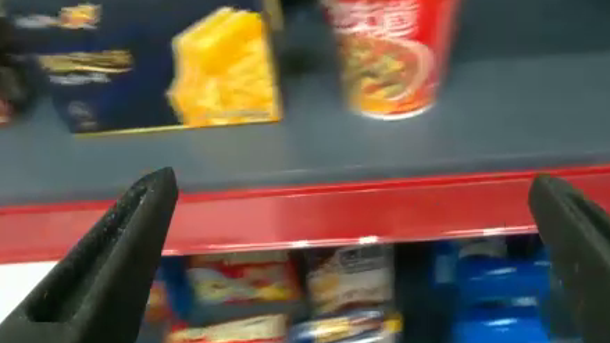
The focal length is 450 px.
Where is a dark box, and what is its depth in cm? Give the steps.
Position in the image: (145, 36)
Edges: (29, 55), (270, 37)
Size in the image = √((270 - 29)² + (55 - 37)²) = 242 px
Actual size ≈ 15.8 cm
Depth = focal length · actual size / size in the image = 450 · 15.8 / 242 = 29.4 cm
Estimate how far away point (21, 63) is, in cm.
36.7
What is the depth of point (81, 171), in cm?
31.3
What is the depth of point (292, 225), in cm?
29.0
